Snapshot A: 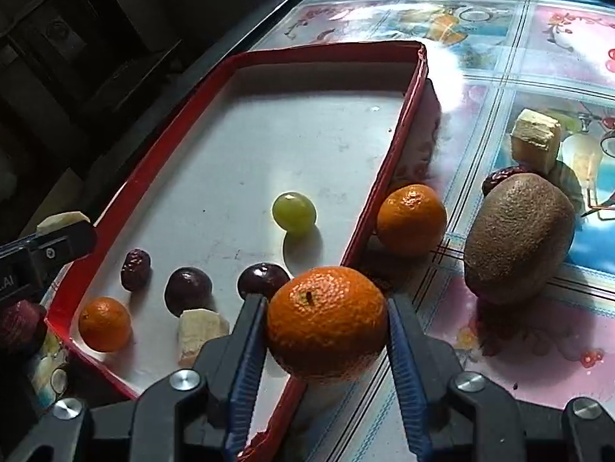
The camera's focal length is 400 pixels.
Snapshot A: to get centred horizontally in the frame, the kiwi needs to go left.
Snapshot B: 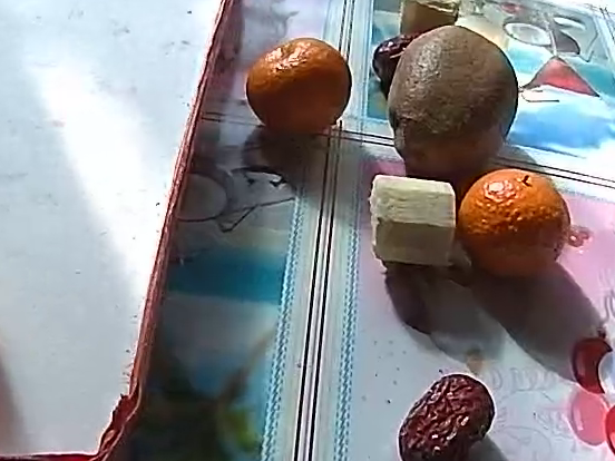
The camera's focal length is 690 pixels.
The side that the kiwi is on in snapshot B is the right.
